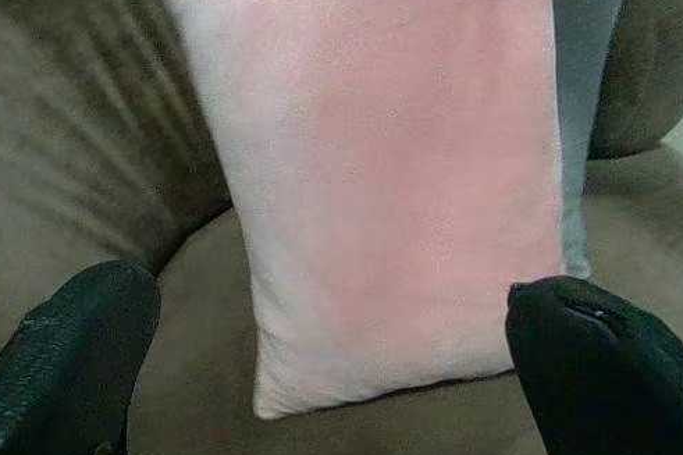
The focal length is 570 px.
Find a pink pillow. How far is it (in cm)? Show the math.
Position in the image: (369, 52)
Opposite edges: (224, 169), (555, 103)
Span in pixels = sqrt((555 - 224)**2 + (169 - 103)**2) = 338 px
Real span ~ 24.1 cm
Depth = focal length * real span / span in pixels = 570 * 24.1 / 338 = 40.6 cm
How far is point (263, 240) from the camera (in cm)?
44.7
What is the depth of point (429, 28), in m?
0.371
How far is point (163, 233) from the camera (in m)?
0.679
